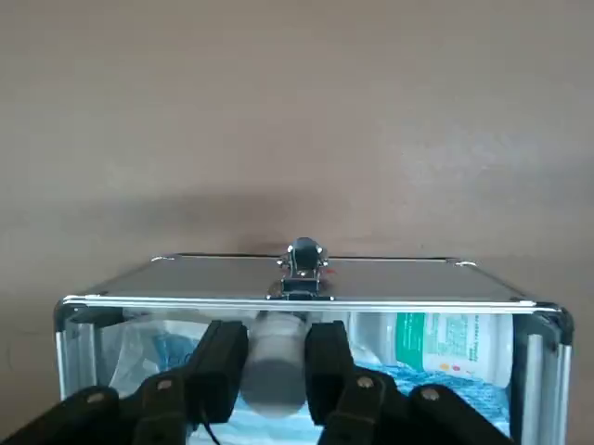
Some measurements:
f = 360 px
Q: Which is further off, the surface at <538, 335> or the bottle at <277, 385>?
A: surface at <538, 335>
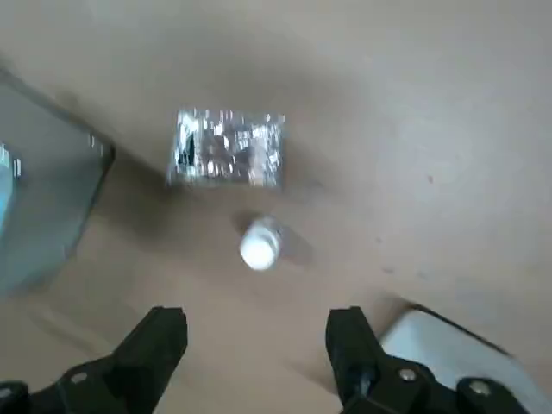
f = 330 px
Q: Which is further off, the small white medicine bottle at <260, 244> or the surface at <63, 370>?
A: surface at <63, 370>
